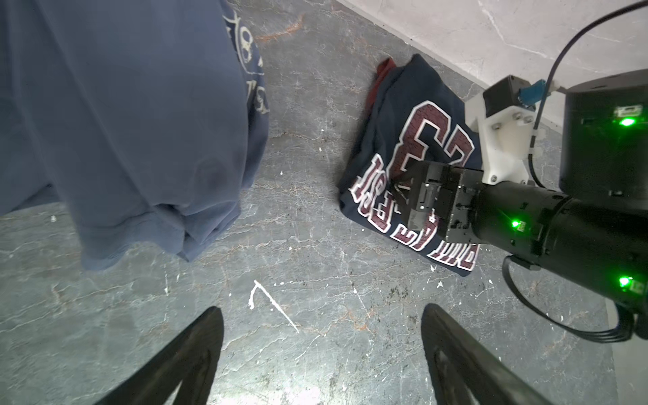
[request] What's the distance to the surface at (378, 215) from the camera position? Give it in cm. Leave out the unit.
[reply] 28.6
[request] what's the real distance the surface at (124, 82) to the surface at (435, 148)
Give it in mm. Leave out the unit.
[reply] 334
